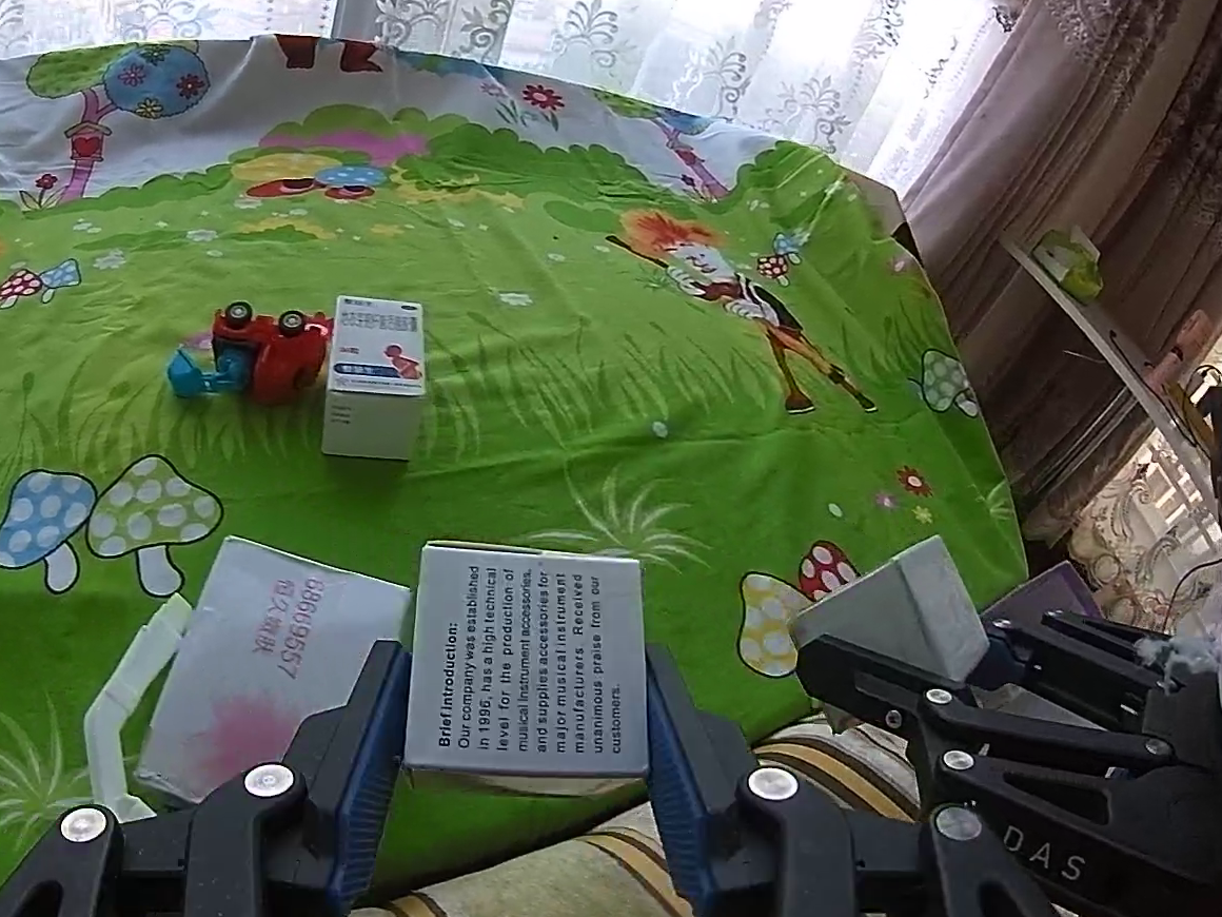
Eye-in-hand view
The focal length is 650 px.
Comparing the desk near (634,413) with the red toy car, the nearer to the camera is the red toy car.
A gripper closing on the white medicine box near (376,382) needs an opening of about 0.041 metres.
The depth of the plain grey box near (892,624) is 0.151 metres.
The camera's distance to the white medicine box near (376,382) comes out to 0.260 metres.
